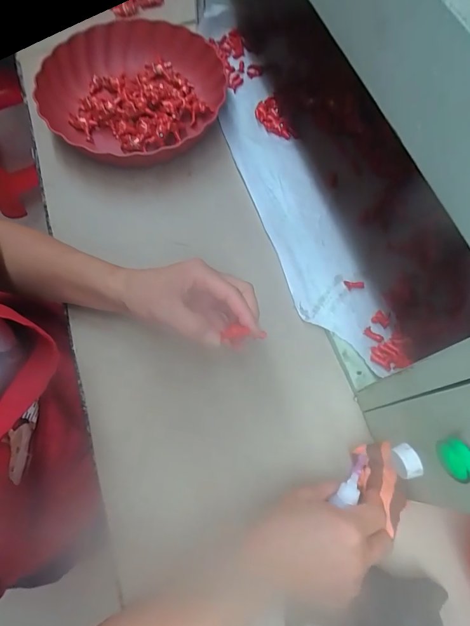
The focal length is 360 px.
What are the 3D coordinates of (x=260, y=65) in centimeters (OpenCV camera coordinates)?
(3.8, -37.0, 53.8)

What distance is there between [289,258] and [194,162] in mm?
179

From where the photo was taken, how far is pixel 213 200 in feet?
1.511

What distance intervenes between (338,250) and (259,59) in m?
0.335

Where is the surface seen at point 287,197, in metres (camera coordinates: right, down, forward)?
(0.066, -0.145, 0.455)

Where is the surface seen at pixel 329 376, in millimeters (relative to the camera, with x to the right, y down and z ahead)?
(100, 67, 385)

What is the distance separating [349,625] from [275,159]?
0.488m

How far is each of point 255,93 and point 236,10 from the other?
0.134m

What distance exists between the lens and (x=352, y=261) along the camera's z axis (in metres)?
0.417

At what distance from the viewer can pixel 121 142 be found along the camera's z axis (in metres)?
0.476

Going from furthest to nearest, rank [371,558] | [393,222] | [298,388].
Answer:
1. [393,222]
2. [298,388]
3. [371,558]

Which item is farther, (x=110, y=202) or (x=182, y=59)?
(x=182, y=59)

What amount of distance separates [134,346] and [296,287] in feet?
0.635

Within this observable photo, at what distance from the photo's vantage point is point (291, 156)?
468mm

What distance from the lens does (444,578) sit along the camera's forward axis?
1.058 feet

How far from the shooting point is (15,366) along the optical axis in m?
0.288

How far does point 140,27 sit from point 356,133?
37.2 centimetres

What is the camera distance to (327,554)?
26.6 centimetres

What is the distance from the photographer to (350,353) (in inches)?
15.05

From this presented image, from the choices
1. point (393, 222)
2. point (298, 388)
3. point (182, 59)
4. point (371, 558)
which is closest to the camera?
point (371, 558)

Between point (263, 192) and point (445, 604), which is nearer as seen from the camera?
point (445, 604)

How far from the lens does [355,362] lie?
1.244 feet

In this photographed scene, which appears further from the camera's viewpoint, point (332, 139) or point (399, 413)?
point (332, 139)
